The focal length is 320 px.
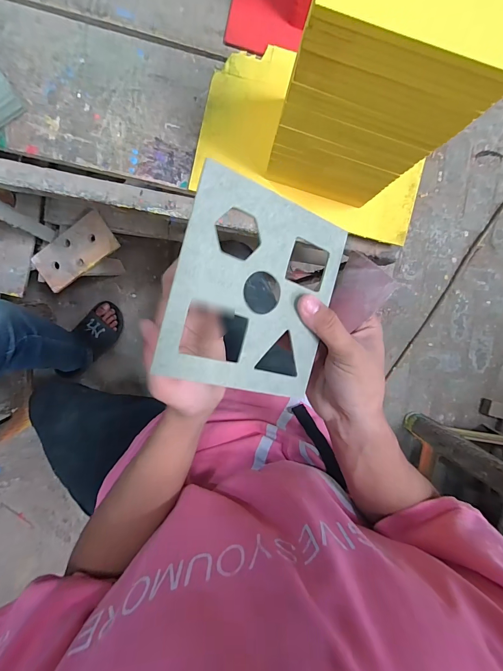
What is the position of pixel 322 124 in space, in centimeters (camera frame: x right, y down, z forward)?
(6.4, -19.0, 29.1)

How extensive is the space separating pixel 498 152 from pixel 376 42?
136.4 centimetres

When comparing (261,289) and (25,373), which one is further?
(25,373)

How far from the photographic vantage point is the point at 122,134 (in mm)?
424

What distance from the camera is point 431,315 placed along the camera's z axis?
1.184 m

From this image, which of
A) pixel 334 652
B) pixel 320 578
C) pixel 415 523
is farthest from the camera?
pixel 415 523

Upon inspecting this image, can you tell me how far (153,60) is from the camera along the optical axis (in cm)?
42.3

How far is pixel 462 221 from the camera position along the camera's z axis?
1.170 meters

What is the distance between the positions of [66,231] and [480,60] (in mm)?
750

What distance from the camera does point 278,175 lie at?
1.345ft

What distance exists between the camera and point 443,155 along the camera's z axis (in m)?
1.138

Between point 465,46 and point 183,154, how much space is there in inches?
13.05

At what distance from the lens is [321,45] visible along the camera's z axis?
8.31 inches

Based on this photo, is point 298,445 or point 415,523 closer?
point 415,523

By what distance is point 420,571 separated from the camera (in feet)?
0.764

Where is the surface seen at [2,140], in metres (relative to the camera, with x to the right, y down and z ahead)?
(-0.320, -0.250, 0.415)

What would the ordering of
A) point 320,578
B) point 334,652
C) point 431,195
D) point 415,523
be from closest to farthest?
point 334,652 → point 320,578 → point 415,523 → point 431,195

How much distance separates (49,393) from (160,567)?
521mm

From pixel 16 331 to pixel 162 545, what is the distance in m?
0.493

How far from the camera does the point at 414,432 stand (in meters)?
1.138

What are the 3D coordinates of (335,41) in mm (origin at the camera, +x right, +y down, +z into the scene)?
(54, -187, 207)

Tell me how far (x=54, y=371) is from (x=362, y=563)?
1.049m
